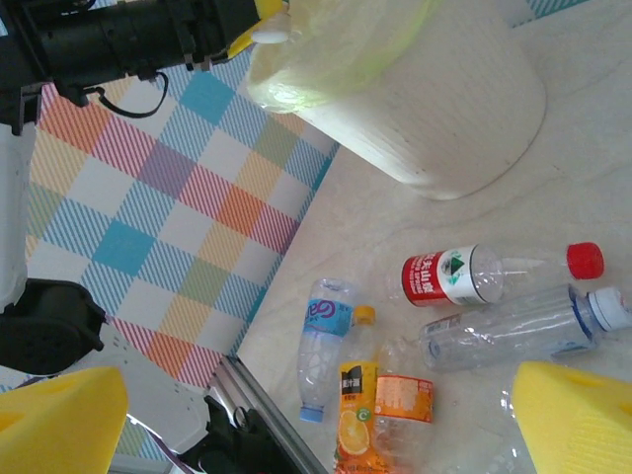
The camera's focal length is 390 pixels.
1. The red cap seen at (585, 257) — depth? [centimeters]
Roughly 32.8 centimeters
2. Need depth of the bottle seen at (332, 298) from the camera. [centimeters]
Roughly 55.8 centimeters
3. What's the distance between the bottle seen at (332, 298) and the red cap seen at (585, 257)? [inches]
Roughly 12.4 inches
